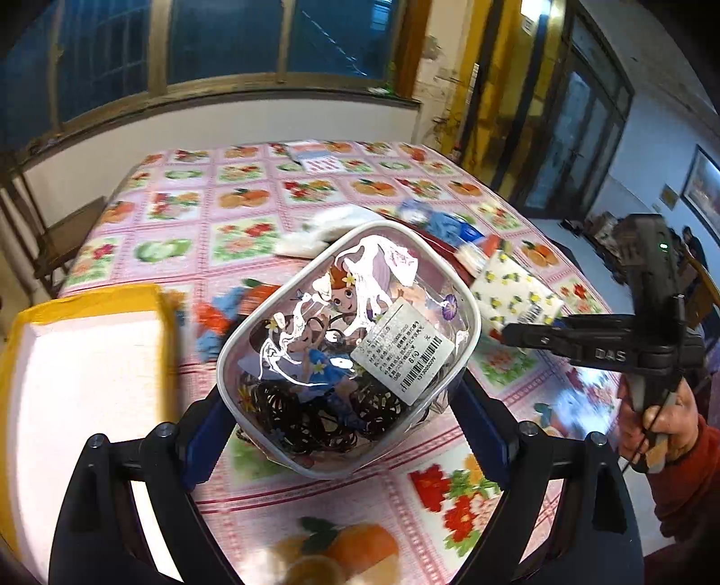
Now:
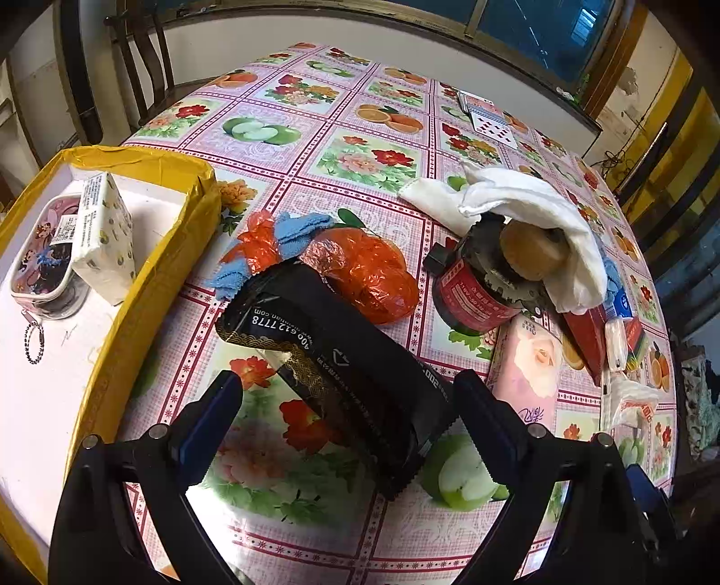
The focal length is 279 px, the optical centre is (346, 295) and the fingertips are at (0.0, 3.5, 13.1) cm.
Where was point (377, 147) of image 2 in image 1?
[245, 226]
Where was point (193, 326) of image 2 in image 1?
[195, 387]
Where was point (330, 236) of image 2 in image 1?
[248, 296]
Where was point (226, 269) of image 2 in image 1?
[203, 339]
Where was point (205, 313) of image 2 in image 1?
[198, 376]
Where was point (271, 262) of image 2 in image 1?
[225, 324]
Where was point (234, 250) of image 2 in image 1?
[200, 328]
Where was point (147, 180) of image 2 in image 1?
[112, 312]
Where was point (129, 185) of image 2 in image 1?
[97, 321]
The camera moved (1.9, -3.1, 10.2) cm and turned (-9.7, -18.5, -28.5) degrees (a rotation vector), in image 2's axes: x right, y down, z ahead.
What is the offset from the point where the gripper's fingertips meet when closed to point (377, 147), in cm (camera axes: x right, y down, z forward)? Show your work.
Match in image 1: (245, 226)
Lens distortion: too large to triangulate
Estimated depth ~ 26.6 cm
Right of the camera ~ 3.4 cm
Down from the camera ~ -15.8 cm
From the fingertips = (right, down, depth) - fingertips = (3.4, -15.8, 26.6) - (0.0, 3.5, 13.1) = (3.4, -19.3, 13.5) cm
Between the fingers? no
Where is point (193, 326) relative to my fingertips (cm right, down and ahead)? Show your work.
Match in image 1: (195, 387)
Lens distortion: too large to triangulate
Estimated depth ~ 14.7 cm
Right of the camera ~ -9.1 cm
Down from the camera ~ 1.8 cm
From the fingertips = (right, down, depth) - fingertips = (-9.1, 1.8, 14.7) - (0.0, 3.5, 13.1) = (-9.1, -1.7, 1.6) cm
Between the fingers? no
